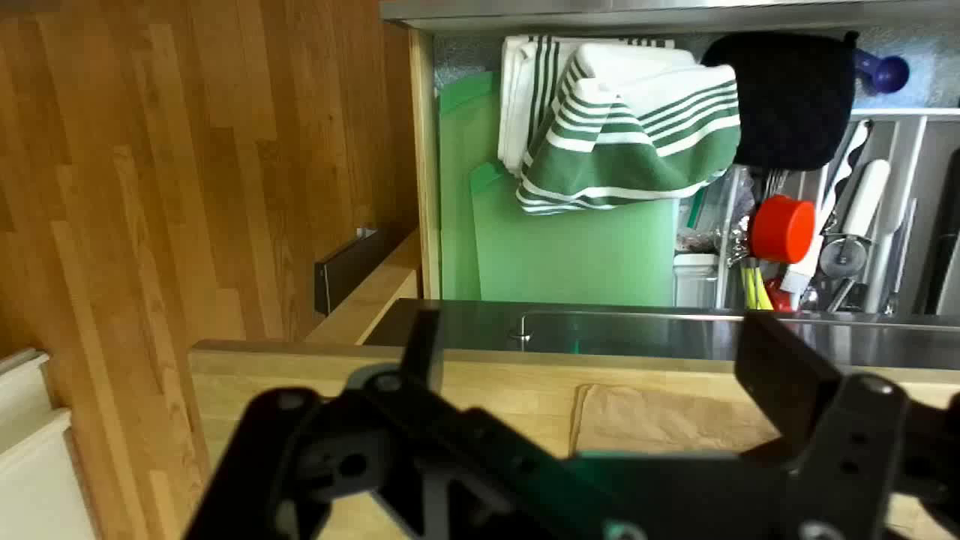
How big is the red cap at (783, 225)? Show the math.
True size ≈ 8.7 cm
Edge pixels: (775, 261), (790, 197)
Size in the image = √((790 - 775)² + (261 - 197)²) = 66 px
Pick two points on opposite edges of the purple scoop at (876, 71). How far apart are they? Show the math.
True size ≈ 6.8 cm
Edge pixels: (856, 68), (908, 78)
Size in the image = √((908 - 856)² + (78 - 68)²) = 53 px
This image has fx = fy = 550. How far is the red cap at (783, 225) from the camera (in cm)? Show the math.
Depth = focal length · true size / size in the image = 550 · 8.7 / 66 = 72.5 cm
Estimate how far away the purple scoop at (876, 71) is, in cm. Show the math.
Depth = focal length · true size / size in the image = 550 · 6.8 / 53 = 70.6 cm
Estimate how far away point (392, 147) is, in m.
1.347
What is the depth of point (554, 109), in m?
0.663
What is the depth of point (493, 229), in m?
0.789
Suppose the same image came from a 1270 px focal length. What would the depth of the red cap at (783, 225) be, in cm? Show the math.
Depth = focal length · true size / size in the image = 1270 · 8.7 / 66 = 167.4 cm
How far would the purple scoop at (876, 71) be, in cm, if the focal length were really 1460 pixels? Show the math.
Depth = focal length · true size / size in the image = 1460 · 6.8 / 53 = 187.3 cm
